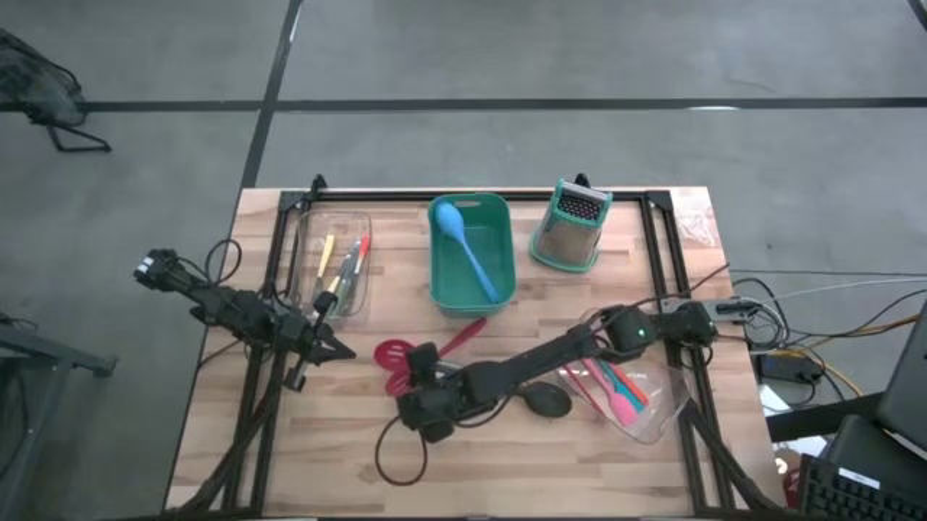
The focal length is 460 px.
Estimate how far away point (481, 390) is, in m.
0.746
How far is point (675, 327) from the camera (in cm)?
83.2
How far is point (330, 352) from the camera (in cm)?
83.6
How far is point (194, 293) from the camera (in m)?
0.866
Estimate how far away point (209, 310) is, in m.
0.849
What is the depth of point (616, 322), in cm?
74.3
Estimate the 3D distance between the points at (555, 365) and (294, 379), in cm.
44.4
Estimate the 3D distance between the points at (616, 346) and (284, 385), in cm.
56.1
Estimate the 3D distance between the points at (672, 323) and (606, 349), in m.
0.205
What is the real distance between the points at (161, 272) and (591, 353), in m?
0.799
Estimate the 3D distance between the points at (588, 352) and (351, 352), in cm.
42.1
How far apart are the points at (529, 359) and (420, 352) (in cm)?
23.7
